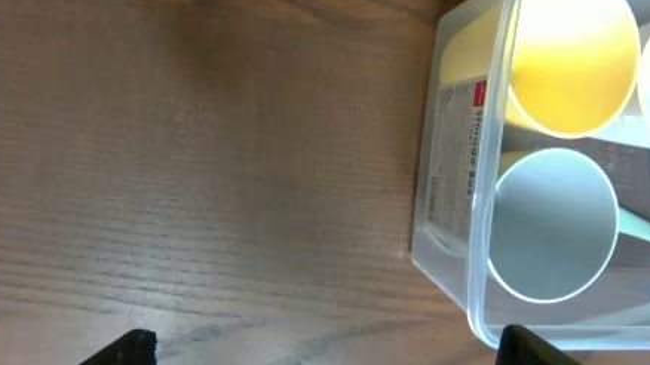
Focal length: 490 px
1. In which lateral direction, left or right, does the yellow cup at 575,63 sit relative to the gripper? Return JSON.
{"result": "right"}
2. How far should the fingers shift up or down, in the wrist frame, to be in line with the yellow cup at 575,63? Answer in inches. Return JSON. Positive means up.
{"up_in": 0.8}
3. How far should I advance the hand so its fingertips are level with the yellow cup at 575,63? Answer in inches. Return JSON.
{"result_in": 7.4}
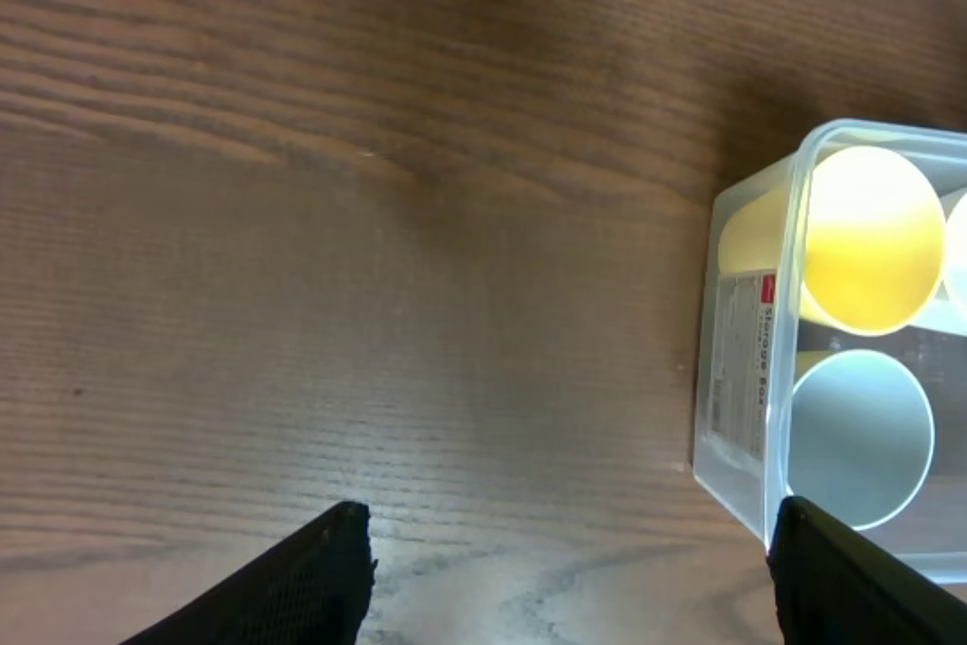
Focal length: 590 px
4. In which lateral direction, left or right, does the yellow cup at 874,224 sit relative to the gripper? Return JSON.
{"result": "right"}
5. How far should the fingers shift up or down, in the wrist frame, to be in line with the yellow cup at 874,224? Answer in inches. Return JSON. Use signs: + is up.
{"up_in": 0.1}
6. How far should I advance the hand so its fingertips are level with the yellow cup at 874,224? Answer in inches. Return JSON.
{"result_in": 7.1}
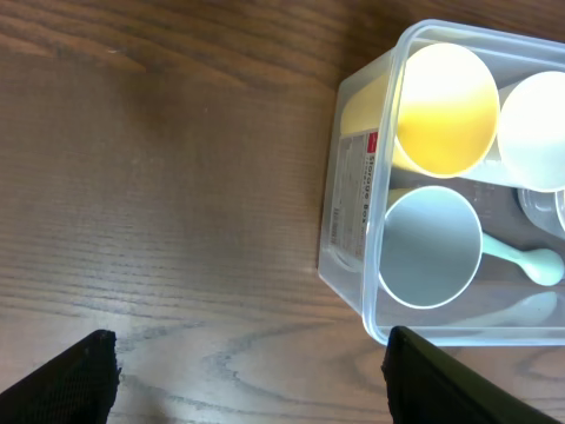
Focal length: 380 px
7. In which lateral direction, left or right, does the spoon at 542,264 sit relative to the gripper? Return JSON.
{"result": "right"}
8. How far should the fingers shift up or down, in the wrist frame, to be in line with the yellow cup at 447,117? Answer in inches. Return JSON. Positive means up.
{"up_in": 0.9}
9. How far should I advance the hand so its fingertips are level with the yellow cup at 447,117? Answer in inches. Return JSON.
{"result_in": 7.3}
